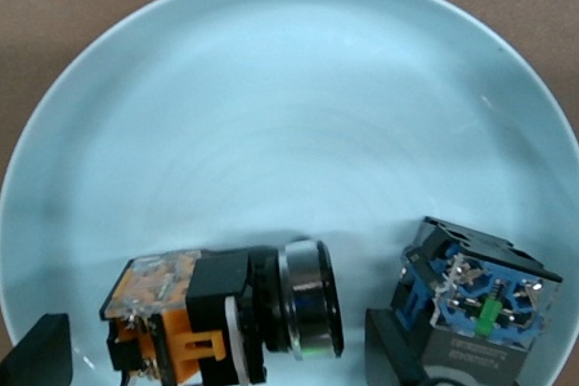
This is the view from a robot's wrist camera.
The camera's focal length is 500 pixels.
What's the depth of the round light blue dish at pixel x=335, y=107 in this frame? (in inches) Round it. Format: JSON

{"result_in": 6}

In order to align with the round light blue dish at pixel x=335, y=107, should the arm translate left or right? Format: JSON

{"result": "right"}

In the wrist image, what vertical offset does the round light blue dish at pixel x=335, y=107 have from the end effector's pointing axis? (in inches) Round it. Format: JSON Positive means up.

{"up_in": 3}

